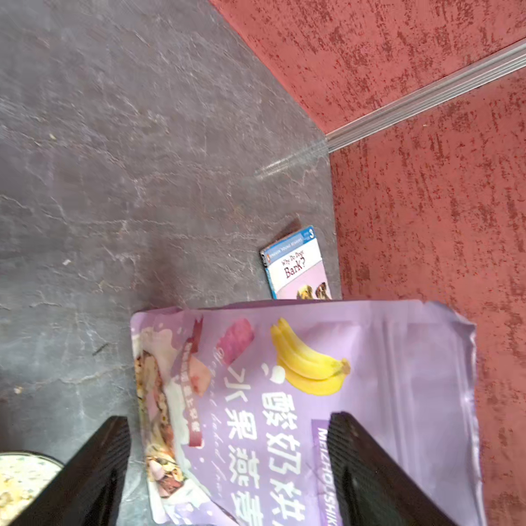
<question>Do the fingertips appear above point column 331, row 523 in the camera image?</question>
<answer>Yes.</answer>
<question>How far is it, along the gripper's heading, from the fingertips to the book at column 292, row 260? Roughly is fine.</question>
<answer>Something like 37 centimeters.</answer>
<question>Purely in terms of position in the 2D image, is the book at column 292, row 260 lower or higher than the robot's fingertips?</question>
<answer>In the 2D image, the book at column 292, row 260 appears higher than the robot's fingertips.</answer>
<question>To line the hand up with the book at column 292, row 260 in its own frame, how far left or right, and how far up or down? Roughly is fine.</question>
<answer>It's 10 centimeters right and 13 centimeters down.</answer>
